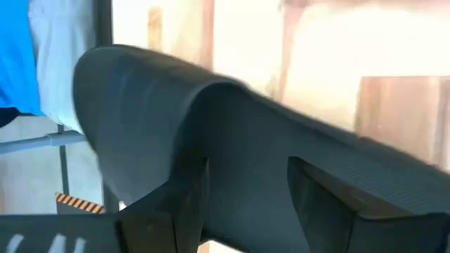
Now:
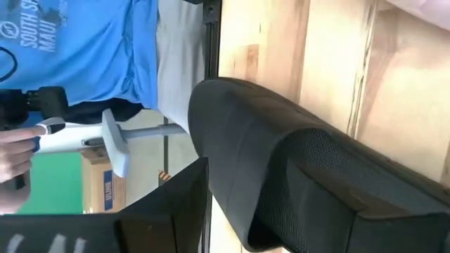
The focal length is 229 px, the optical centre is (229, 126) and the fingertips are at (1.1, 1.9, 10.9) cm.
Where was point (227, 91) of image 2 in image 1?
[122, 55]
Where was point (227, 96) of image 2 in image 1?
[122, 61]
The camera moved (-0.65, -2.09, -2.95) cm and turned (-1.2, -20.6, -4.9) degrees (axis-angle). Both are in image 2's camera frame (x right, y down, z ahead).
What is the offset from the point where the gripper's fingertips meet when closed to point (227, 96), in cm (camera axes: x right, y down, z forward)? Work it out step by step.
Match in image 1: (122, 61)
Lens distortion: small
Corrected for the turn = (122, 61) rotated by (1.2, 20.6, 4.9) degrees = (216, 57)
Disparity in y = 57 - 96 = -39 px
Pixels from centre = 57 - 126 = -69 px
Depth = (focal length · move down - pixels from centre · move ahead) / disparity = (229 · (-2.09) - (-69) · (-2.95)) / (-39) = (-478.61 - 203.55) / (-39) = -682.16 / (-39) = 17.5 cm
Right of the camera = (x - centre x) · depth / focal length = (227 - 229) · 17.5 / 229 = -0.2 cm
Down from the camera = (y - centre y) · depth / focal length = (96 - 126) · 17.5 / 229 = -2.3 cm
From the fingertips = (right, down, depth) - fingertips = (-0.2, -2.3, 17.5) - (1.1, 1.9, 10.9) = (-1.3, -4.2, 6.6) cm
Between the fingers? no
